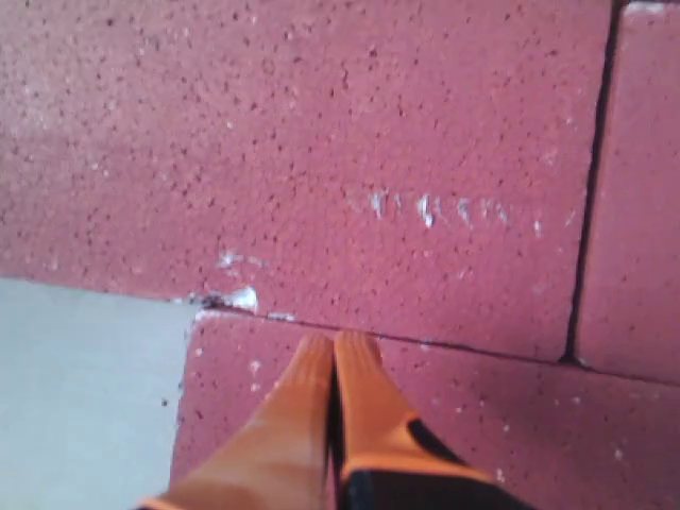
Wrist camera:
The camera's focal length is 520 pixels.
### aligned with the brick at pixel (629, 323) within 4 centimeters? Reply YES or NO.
NO

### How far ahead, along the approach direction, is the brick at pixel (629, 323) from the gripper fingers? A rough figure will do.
4 centimeters

